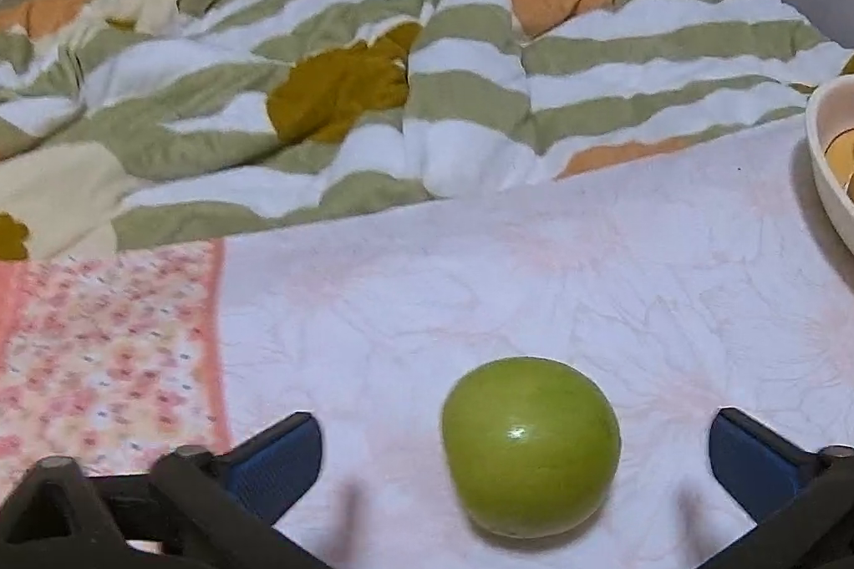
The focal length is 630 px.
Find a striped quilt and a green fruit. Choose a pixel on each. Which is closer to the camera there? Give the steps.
Striped quilt: pixel (226, 79), depth: about 60.5 cm
Green fruit: pixel (528, 430), depth: about 15.5 cm
Compare the depths: 15.5 < 60.5
Answer: green fruit
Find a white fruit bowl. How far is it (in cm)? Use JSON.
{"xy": [840, 102], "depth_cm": 30.7}
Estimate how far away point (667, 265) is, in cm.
25.5
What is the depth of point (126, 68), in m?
0.61
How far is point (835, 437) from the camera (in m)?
0.21
